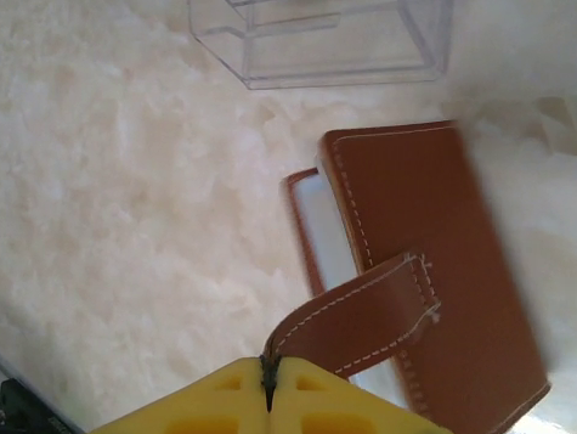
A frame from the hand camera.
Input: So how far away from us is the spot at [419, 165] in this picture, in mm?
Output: Roughly 169 millimeters
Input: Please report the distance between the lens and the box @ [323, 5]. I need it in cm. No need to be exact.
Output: Roughly 23 centimeters
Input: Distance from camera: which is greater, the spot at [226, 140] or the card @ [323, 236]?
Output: The spot at [226, 140]
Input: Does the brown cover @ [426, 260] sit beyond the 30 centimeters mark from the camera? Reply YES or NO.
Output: NO
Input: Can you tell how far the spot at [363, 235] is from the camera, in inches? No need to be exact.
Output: Roughly 6 inches
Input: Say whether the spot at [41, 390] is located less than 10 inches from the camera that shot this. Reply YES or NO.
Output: NO
